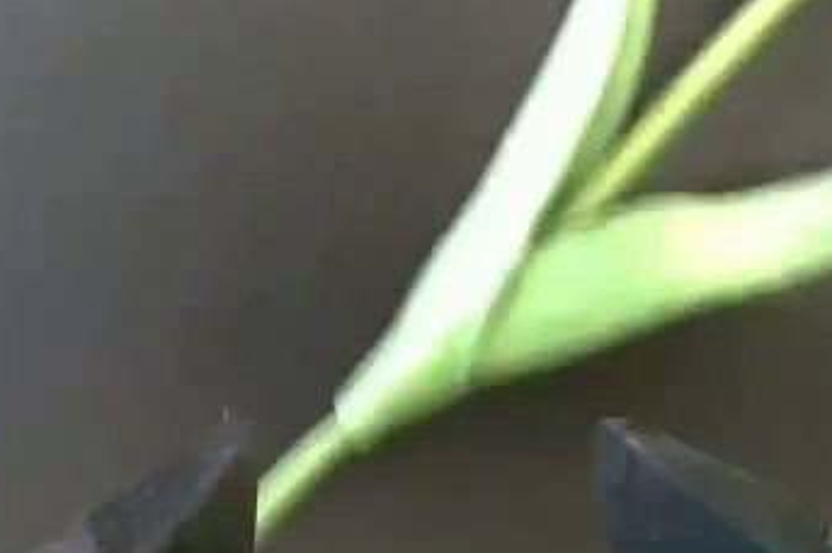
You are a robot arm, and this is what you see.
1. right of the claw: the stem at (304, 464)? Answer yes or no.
no
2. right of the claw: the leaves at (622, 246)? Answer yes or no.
yes
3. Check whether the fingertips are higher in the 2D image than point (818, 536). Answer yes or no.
Yes.
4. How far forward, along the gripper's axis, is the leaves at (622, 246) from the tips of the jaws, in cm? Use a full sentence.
The forward offset of the leaves at (622, 246) from the gripper's fingertips along the approach axis is 2.4cm.
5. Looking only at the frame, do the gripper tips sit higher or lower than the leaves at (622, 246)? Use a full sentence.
In the frame, the gripper tips appear lower than the leaves at (622, 246).
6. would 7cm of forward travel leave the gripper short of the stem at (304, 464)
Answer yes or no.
no
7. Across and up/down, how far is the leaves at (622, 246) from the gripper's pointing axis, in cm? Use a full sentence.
To line the gripper up with the leaves at (622, 246) in its own frame, it should move 2.9cm right and 2.3cm up.
